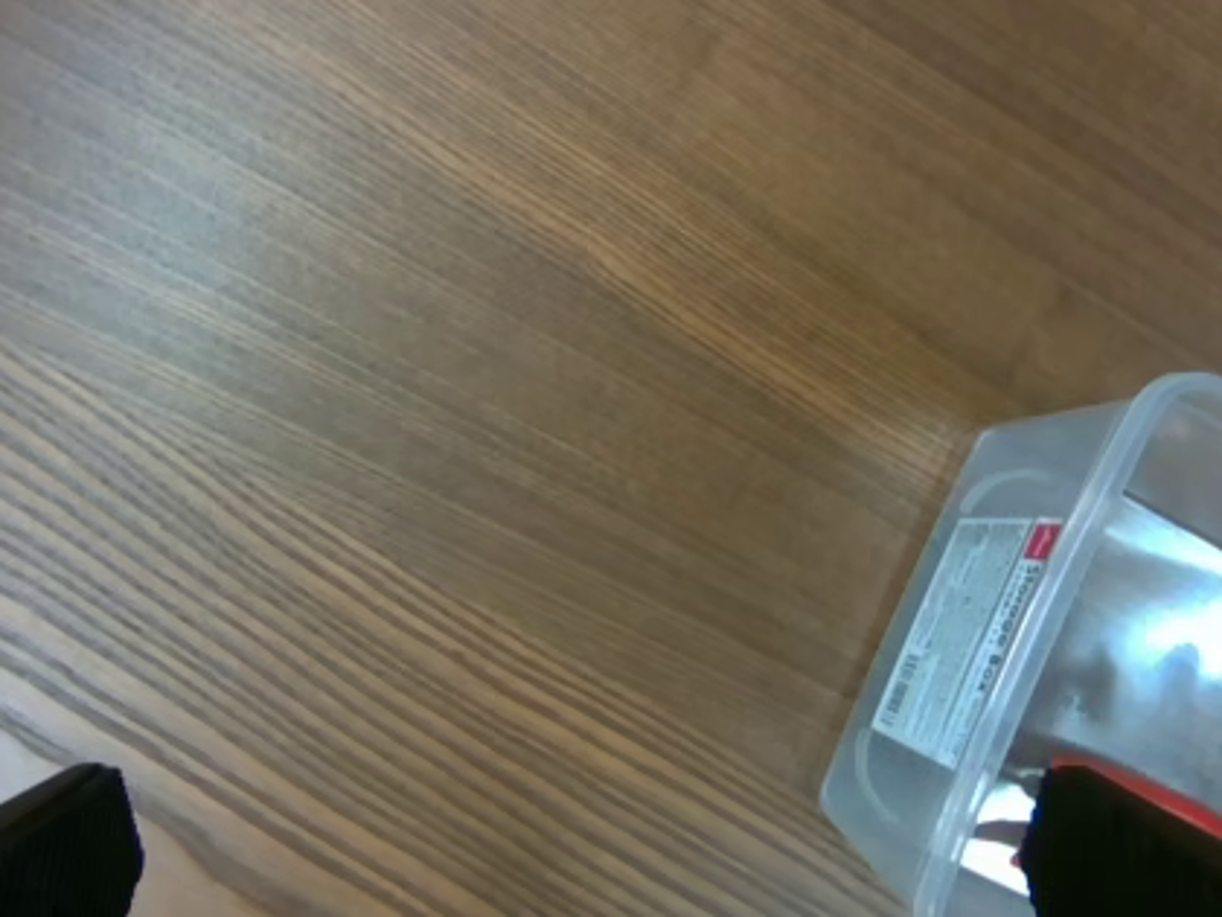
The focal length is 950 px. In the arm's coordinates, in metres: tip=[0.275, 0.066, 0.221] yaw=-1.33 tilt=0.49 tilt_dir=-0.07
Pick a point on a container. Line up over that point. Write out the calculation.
Container: pixel (1191, 589)
Going straight down, the gripper lands at: (473, 577)
Gap right in the picture ≈ 0.284 m
Gap up in the picture ≈ -0.005 m
Picture right, in the arm's axes = (cos(yaw), sin(yaw)) = (cos(-1.33), sin(-1.33)) = (0.238, -0.971)
Picture up, in the arm's axes = (-sin(yaw), cos(yaw)) = (0.971, 0.238)
Move = gap right · picture right + gap up · picture up = 0.284 · (0.238, -0.971) + (-0.005) · (0.971, 0.238) = (0.063, -0.277) m
Goal = tip + move = (0.275, 0.066) + (0.063, -0.277) = (0.338, -0.211) m
Distance to move = √(0.063² + (-0.277)²) = 0.284 m
Lined up already (within 0.02 m)? 0.284 ≥ 0.02, so no
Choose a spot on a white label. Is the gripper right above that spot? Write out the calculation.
White label: pixel (990, 563)
Going straight down, the gripper lands at: (473, 577)
Gap right in the picture ≈ 0.161 m
Gap up in the picture ≈ 0.010 m
Picture right, in the arm's axes = (cos(yaw), sin(yaw)) = (cos(-1.33), sin(-1.33)) = (0.238, -0.971)
Picture up, in the arm's axes = (-sin(yaw), cos(yaw)) = (0.971, 0.238)
Move = gap right · picture right + gap up · picture up = 0.161 · (0.238, -0.971) + 0.010 · (0.971, 0.238) = (0.048, -0.154) m
Goal = tip + move = (0.275, 0.066) + (0.048, -0.154) = (0.323, -0.088) m
Distance to move = √(0.048² + (-0.154)²) = 0.161 m
Lined up (within 0.02 m)? 0.161 ≥ 0.02, so no
